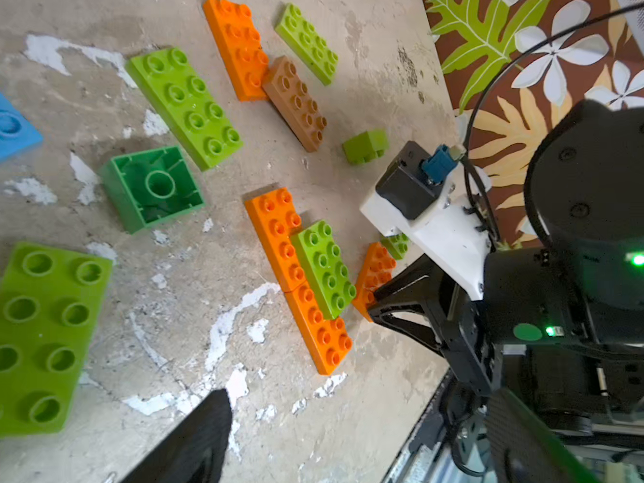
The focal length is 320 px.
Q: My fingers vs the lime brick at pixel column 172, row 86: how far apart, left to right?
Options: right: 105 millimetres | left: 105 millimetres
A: left: 105 millimetres
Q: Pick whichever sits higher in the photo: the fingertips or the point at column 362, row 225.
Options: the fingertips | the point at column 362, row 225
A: the point at column 362, row 225
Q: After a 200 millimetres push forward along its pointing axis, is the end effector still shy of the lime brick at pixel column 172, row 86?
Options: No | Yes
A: No
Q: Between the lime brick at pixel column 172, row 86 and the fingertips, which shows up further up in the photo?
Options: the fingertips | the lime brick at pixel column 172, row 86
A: the lime brick at pixel column 172, row 86
